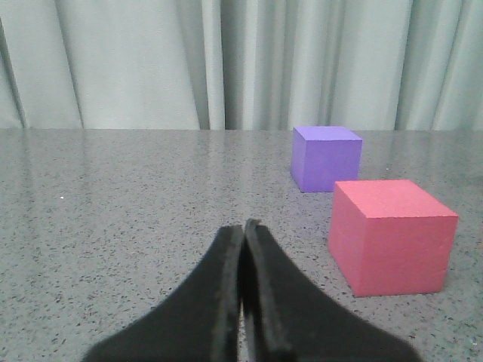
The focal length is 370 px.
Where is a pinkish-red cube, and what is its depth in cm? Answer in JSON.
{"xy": [391, 235], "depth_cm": 23.3}
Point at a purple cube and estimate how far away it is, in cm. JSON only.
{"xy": [326, 152], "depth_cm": 39.0}
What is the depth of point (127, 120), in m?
0.642
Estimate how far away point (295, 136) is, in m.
0.431
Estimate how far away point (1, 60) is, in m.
0.594
